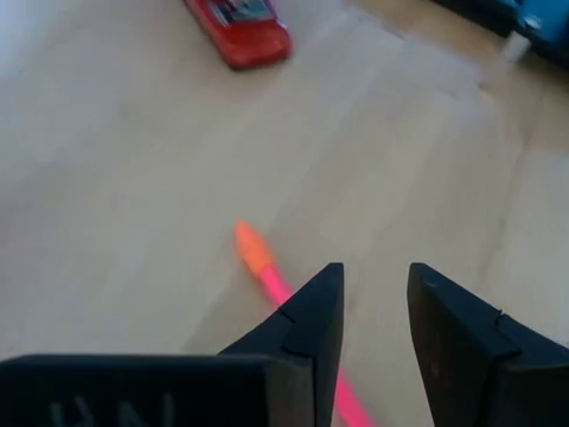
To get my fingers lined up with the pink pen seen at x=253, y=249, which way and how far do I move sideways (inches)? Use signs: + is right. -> -1.9
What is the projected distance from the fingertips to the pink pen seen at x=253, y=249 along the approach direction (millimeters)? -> 49
